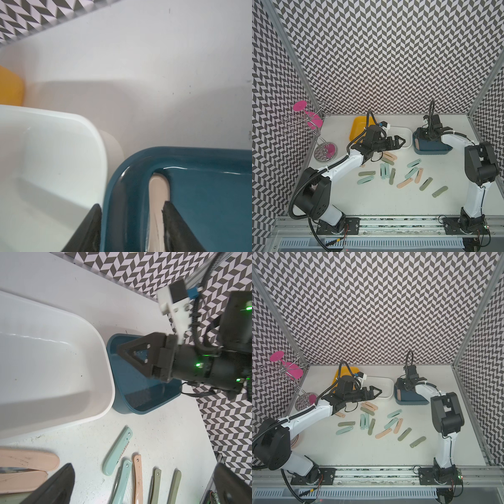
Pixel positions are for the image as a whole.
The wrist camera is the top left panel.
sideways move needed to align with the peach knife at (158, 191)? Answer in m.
0.035 meters right.
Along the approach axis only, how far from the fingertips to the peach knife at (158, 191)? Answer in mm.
Around 38 millimeters.
